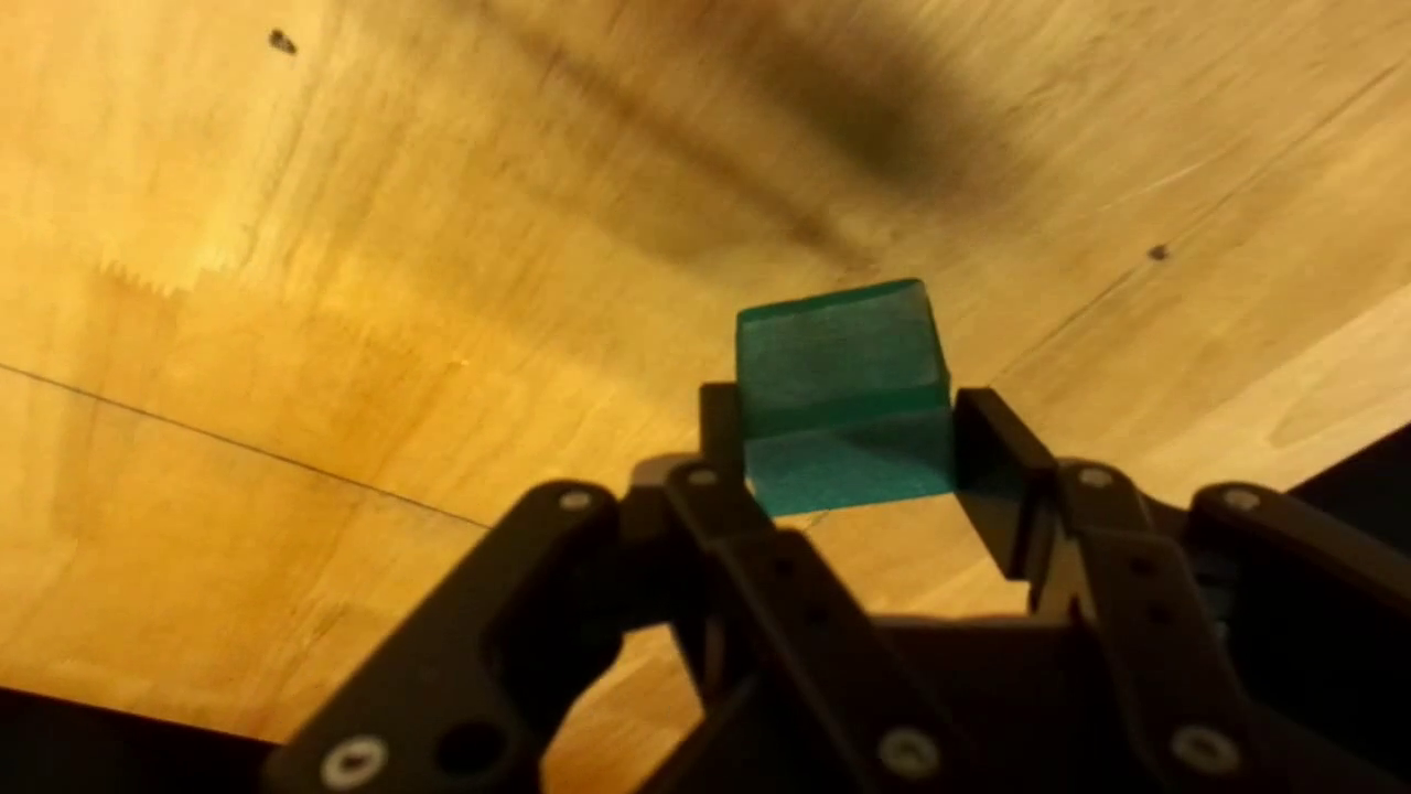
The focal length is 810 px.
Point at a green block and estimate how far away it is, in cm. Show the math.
Pixel: (840, 362)
Opposite edges: (830, 293), (858, 504)
Size in the image = sqrt((858 - 830)**2 + (504 - 293)**2) = 213 px
True size ~ 4.3 cm
Distance = focal length * true size / size in the image = 810 * 4.3 / 213 = 16.4 cm
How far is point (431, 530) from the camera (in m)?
0.301
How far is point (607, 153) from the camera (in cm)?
20.7
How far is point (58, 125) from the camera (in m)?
0.195
